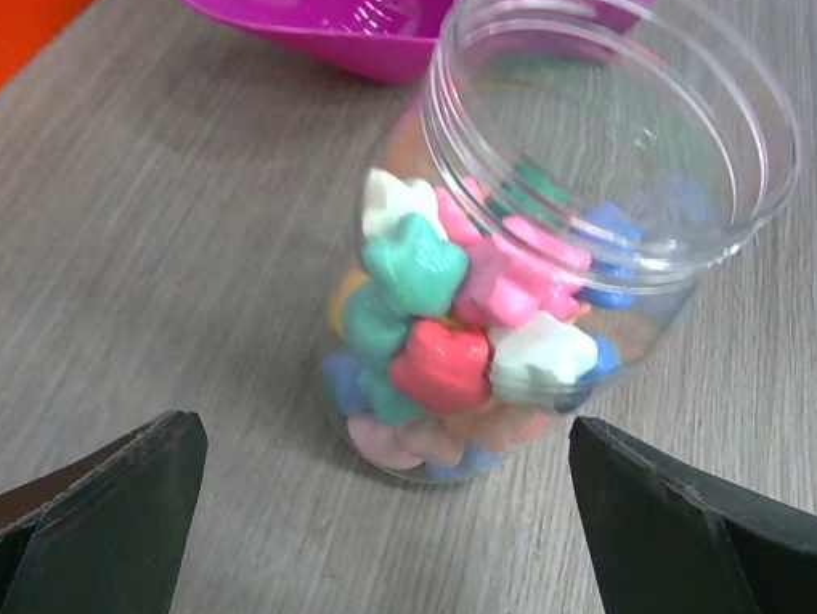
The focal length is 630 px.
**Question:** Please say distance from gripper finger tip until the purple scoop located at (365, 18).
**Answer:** The distance separating the purple scoop located at (365, 18) from the fingertips is 18.6 cm.

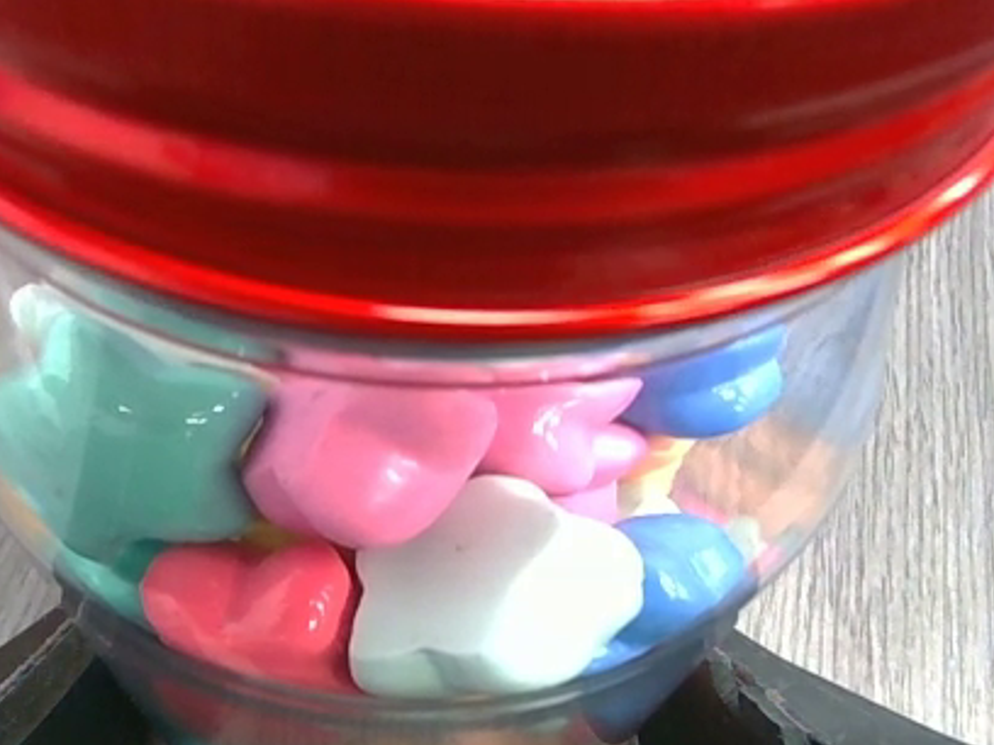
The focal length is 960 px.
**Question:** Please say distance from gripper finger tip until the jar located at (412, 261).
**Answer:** The distance separating the jar located at (412, 261) from the fingertips is 10.2 cm.

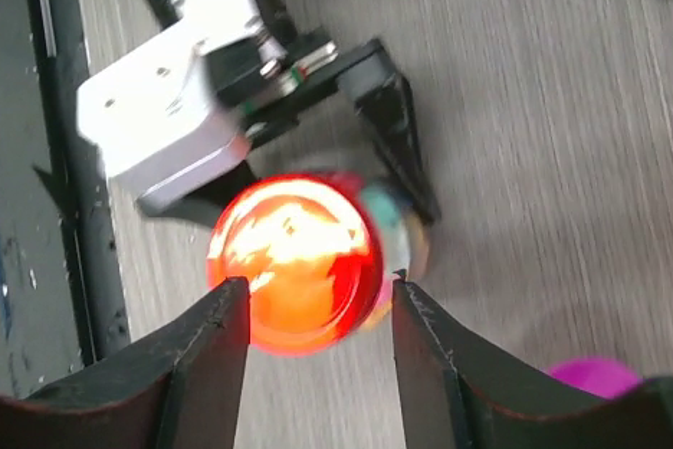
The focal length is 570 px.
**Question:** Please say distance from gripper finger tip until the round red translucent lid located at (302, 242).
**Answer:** The distance separating the round red translucent lid located at (302, 242) from the fingertips is 4.5 cm.

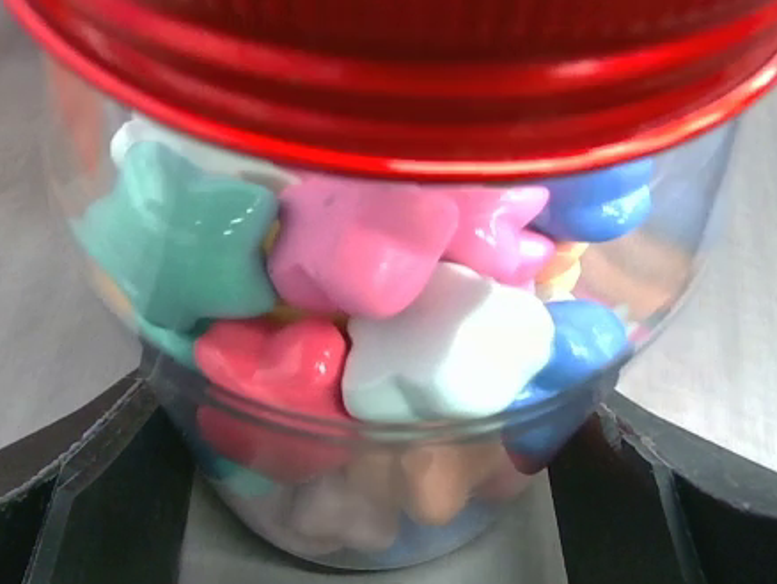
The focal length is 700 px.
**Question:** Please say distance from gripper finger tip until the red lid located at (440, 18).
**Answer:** The distance separating the red lid located at (440, 18) from the fingertips is 10.9 cm.

